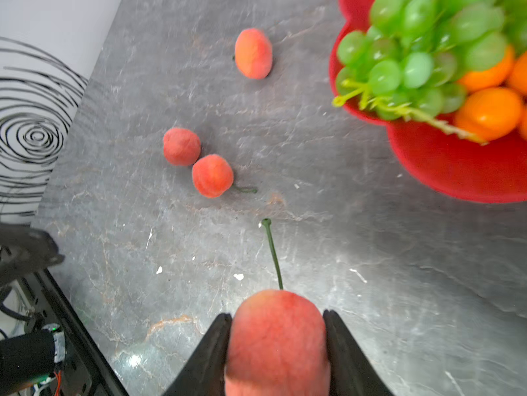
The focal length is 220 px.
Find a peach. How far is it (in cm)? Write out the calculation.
Position in the image: (277, 362)
Opposite edges: (229, 342), (325, 342)
Apparent size = 325 - 229 = 96 px
Actual size: about 3.3 cm
Distance = focal length * actual size / apparent size = 220 * 3.3 / 96 = 7.6 cm
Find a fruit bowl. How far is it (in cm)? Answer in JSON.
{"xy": [508, 171], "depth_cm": 12.6}
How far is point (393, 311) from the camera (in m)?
0.17
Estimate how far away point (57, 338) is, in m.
0.31
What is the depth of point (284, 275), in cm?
20.9
